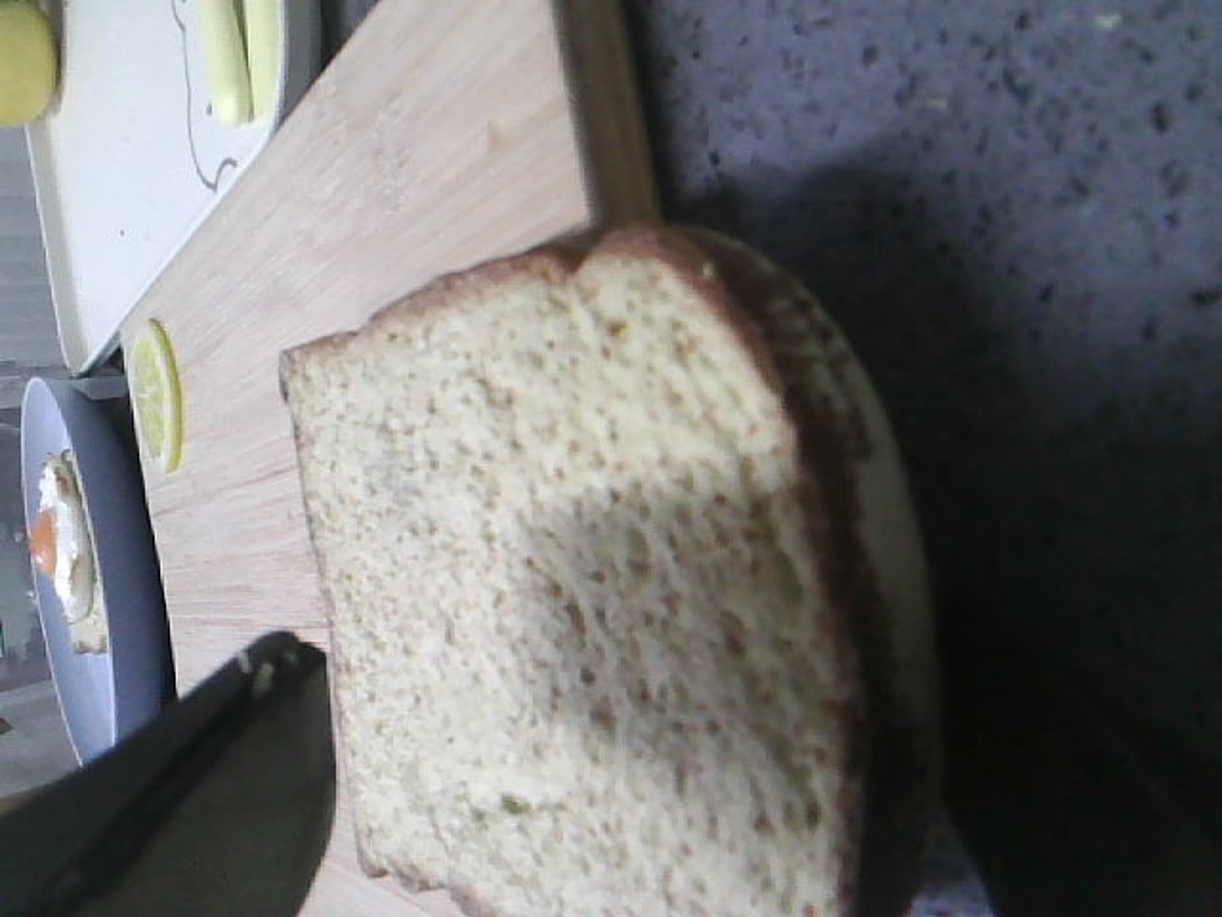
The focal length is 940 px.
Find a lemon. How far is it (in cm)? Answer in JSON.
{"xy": [149, 354], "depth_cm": 35.9}
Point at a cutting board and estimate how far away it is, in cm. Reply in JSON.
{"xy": [468, 134], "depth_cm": 17.5}
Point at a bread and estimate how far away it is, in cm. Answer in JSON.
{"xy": [596, 574], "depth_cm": 12.8}
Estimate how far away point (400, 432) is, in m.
0.17
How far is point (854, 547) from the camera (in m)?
0.10
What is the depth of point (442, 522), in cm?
16.0
